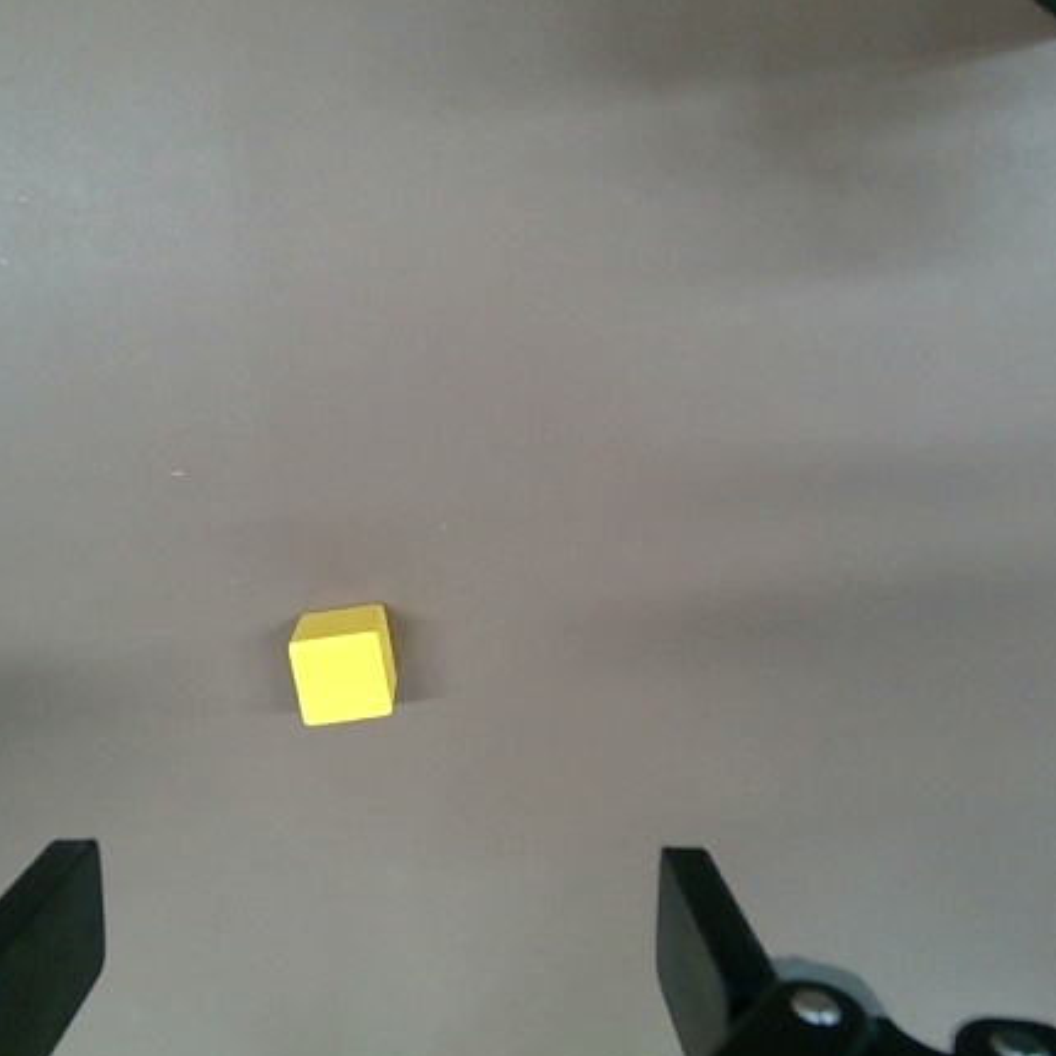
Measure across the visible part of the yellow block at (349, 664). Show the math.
Real span: about 5.4 cm
Endpoints: (292, 672), (393, 658)
Span in pixels = sqrt((393 - 292)^2 + (672 - 658)^2) = 102 px
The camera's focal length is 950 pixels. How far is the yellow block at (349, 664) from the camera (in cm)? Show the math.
Depth = focal length * real span / span in pixels = 950 * 5.4 / 102 = 50.3 cm
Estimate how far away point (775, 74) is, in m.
0.481
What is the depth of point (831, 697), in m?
0.565
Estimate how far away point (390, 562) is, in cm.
54.7
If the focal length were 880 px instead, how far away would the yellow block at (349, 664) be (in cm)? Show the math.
Depth = focal length * real span / span in pixels = 880 * 5.4 / 102 = 46.6 cm
